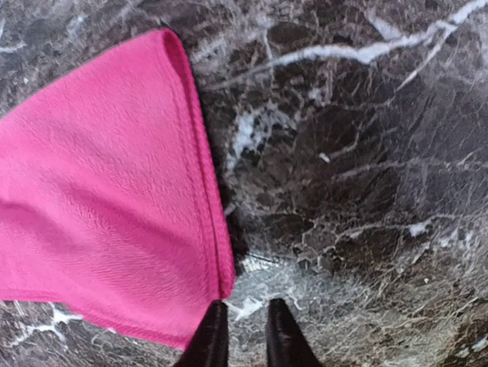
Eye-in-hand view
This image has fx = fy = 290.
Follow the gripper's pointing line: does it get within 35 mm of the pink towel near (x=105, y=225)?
No.
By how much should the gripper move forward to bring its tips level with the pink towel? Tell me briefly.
55 mm more.
